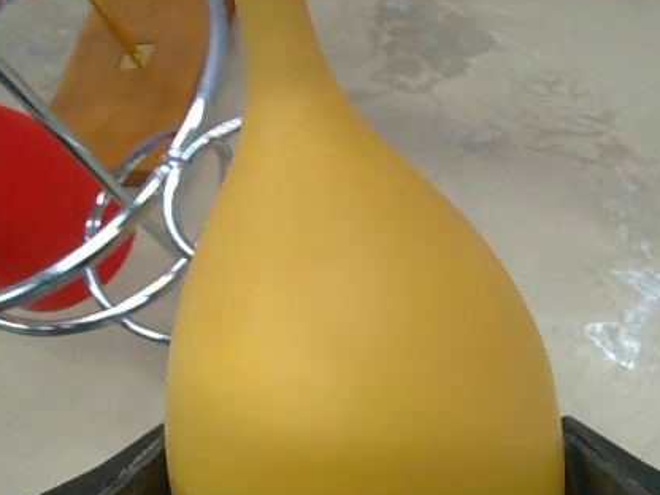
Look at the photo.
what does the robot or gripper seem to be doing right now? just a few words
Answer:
holding or approaching a big bulbous object
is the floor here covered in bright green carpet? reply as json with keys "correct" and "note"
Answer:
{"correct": false, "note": "the floor is a bare, beige-grey hard surface with some worn patches, not green carpet"}
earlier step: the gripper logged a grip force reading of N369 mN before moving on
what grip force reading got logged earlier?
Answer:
the logged grip force reading was N369 mN.
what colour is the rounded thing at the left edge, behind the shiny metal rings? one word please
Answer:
red
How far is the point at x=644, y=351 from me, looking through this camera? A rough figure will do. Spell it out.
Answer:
Fourteen inches.
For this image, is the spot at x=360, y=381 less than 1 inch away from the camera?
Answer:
No.
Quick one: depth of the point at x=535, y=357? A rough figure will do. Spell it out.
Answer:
Four inches.
